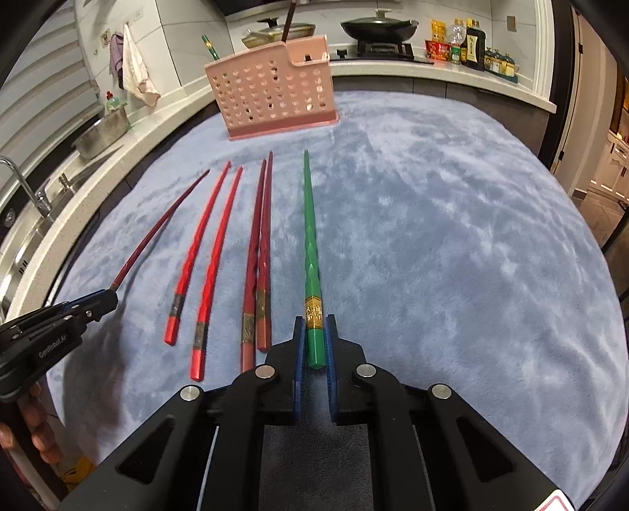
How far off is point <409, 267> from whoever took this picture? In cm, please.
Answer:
15.3cm.
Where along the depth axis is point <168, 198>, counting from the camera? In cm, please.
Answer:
26.5cm.
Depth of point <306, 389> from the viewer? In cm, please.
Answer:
11.9cm.
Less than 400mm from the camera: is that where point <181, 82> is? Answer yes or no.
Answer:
No.
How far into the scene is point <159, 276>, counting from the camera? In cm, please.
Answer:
18.7cm.
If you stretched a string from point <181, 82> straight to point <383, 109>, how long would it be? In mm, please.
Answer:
803mm.
